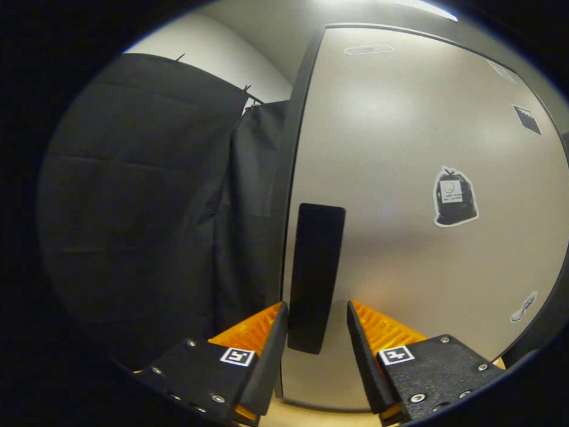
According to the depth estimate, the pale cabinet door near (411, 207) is 11.8cm from the camera.
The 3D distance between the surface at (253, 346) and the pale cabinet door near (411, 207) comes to 14.9cm.
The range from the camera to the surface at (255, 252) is 50.4cm.
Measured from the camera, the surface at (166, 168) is 53.1cm away.
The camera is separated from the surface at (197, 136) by 54.0cm.
